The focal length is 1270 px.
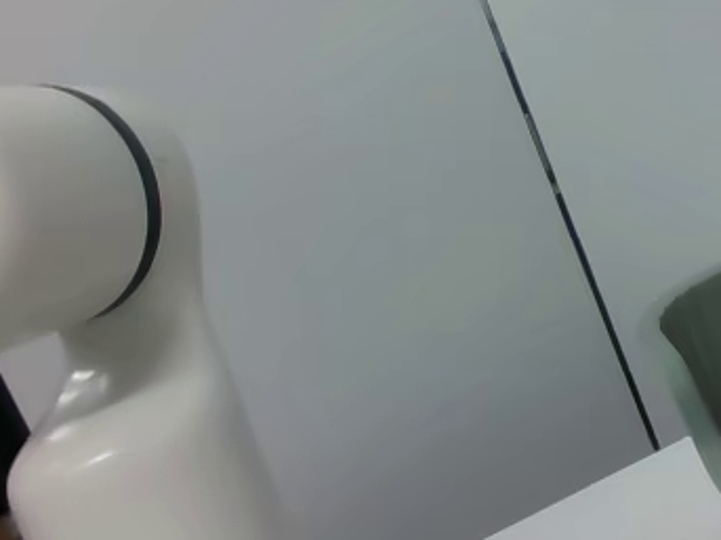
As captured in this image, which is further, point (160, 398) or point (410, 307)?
point (410, 307)

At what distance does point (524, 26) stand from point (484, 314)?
0.669 ft

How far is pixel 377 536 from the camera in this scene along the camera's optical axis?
3.041ft

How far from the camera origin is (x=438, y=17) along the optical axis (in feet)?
2.729

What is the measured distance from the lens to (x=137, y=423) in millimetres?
384

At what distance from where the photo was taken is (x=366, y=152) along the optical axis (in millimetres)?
856

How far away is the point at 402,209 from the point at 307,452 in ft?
0.609

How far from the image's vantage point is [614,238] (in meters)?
0.877

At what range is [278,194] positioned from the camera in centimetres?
86.0

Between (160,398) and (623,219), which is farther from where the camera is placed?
(623,219)

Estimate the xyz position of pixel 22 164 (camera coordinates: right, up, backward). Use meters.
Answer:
(-0.086, 0.027, -0.335)

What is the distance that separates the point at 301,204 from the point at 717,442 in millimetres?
462

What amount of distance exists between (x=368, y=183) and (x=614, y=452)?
27.0 centimetres

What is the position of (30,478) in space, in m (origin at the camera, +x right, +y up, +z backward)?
(-0.095, -0.060, -0.387)

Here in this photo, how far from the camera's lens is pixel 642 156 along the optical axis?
2.805ft

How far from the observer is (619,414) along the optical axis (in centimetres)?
91.8

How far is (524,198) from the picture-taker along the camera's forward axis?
0.871 meters

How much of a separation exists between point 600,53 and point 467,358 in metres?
0.233

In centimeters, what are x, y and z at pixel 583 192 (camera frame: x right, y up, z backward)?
(15.3, 5.3, -86.7)

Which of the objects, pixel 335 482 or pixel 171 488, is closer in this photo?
pixel 171 488

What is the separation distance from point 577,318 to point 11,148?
0.616m
